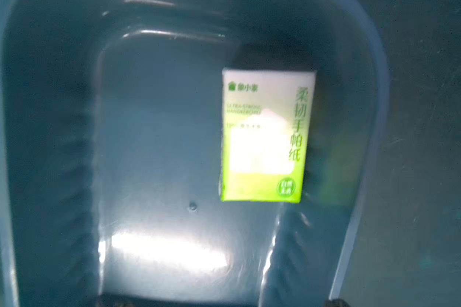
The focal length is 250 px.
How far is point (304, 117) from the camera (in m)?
0.146
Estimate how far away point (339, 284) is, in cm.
13.6
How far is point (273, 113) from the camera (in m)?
0.144
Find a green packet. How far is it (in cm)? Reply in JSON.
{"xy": [267, 99], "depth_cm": 14.1}
